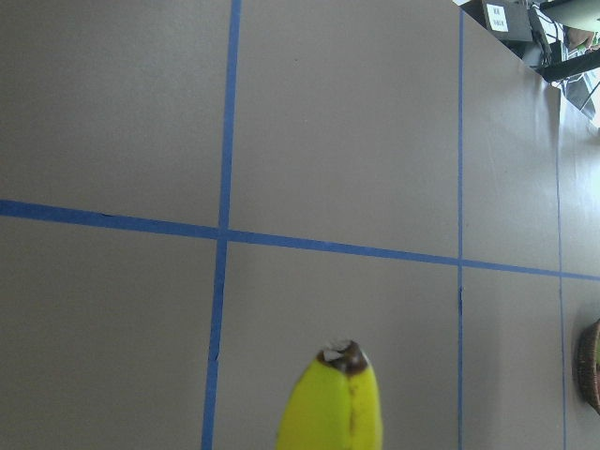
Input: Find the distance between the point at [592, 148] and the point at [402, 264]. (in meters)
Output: 0.775 meters
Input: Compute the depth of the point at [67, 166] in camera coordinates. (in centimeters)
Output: 27.9 centimeters
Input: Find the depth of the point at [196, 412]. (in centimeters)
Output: 33.3 centimeters
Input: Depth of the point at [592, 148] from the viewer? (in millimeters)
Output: 1004 millimeters
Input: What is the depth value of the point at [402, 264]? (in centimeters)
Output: 51.3 centimeters
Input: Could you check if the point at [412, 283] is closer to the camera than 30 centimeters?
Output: no
